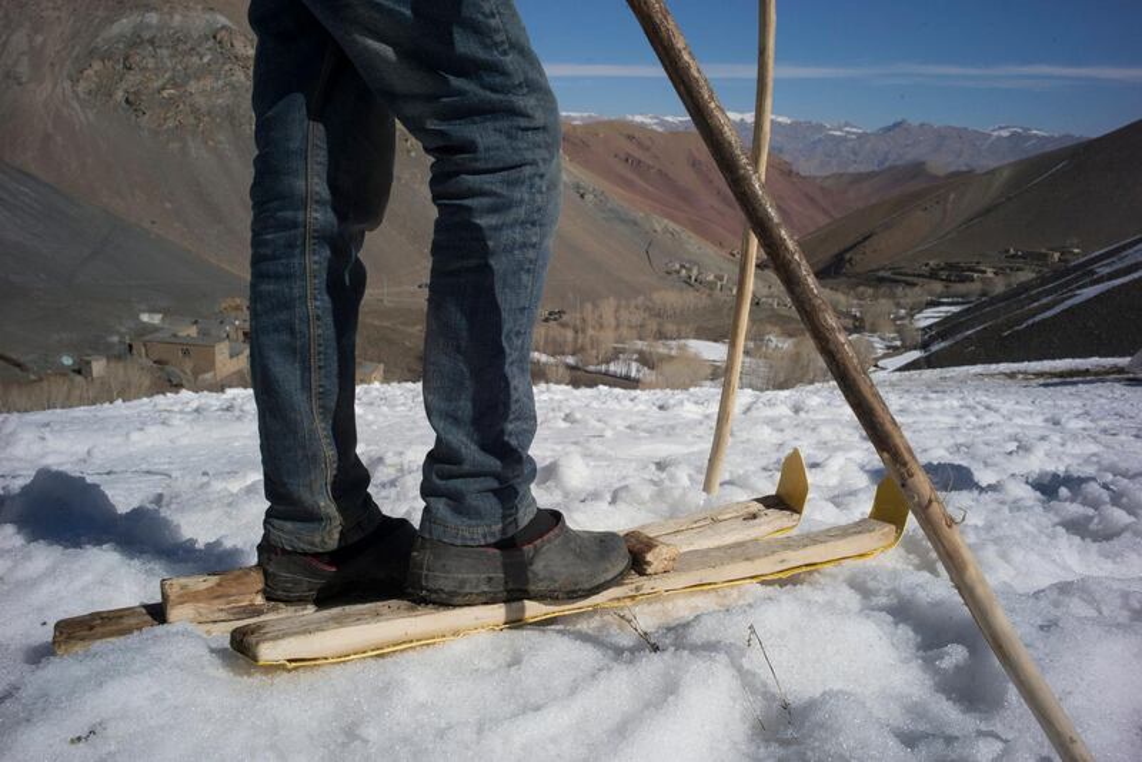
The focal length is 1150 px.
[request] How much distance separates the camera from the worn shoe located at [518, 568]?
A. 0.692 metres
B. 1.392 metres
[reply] B
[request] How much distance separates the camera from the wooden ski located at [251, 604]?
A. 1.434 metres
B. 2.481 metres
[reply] A
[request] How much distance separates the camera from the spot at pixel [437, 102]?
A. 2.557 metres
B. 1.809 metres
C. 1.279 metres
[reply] C
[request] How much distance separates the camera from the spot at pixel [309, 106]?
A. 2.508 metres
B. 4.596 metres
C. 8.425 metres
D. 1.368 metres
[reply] D
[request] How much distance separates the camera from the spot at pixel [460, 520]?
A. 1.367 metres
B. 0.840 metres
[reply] A
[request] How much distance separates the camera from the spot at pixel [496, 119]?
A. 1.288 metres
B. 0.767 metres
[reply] A
